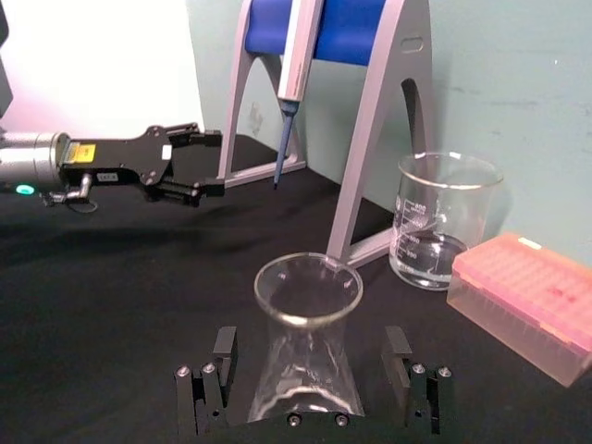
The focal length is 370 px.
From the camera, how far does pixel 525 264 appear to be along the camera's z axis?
1.032ft

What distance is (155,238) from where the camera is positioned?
1.501 feet

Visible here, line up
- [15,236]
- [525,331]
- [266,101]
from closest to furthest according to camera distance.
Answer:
[525,331] < [15,236] < [266,101]

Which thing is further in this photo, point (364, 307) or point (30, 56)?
point (30, 56)

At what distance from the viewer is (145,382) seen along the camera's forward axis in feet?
0.911

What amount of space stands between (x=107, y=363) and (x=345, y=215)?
0.247m

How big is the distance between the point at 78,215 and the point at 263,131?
40.5cm

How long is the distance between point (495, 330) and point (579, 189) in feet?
0.464

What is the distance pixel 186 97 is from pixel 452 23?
0.821 m

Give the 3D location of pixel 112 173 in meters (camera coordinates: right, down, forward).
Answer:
(-0.171, -0.046, 0.342)

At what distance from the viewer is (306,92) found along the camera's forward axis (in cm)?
60.3

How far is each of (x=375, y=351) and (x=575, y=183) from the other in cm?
22.5

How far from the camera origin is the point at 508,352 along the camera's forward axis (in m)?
0.296

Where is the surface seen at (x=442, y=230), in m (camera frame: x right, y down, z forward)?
(0.137, 0.008, 0.334)

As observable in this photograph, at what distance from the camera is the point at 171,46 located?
94.9 cm

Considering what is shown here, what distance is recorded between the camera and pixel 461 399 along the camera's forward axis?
0.864 ft

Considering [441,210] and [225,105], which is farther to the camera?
[225,105]

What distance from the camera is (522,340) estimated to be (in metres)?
0.289

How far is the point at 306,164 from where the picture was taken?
663mm

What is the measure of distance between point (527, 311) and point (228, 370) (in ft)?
0.805

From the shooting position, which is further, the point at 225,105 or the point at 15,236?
the point at 225,105

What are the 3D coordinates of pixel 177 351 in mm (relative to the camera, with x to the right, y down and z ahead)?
(-97, 108, 303)

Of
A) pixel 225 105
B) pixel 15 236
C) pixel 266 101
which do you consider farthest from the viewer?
pixel 225 105
